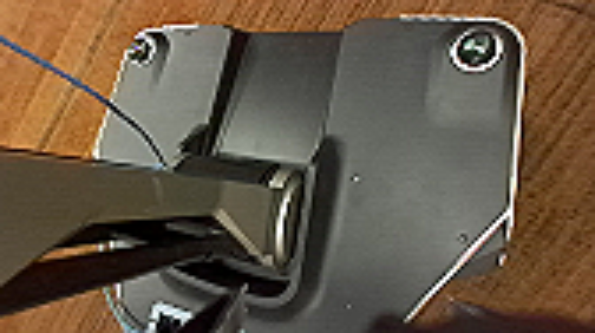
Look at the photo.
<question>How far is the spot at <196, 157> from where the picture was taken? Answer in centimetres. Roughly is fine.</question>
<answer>It's roughly 40 cm from the lens.</answer>
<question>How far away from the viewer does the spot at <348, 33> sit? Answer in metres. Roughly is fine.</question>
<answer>Looks like 0.45 m.</answer>
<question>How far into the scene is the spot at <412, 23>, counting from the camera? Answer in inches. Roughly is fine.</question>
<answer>I'd estimate 17 in.</answer>
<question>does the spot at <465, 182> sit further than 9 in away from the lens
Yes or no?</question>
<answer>yes</answer>
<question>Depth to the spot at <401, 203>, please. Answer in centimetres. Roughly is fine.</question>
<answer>It's 39 cm away.</answer>
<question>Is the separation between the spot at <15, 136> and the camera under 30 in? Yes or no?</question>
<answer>no</answer>
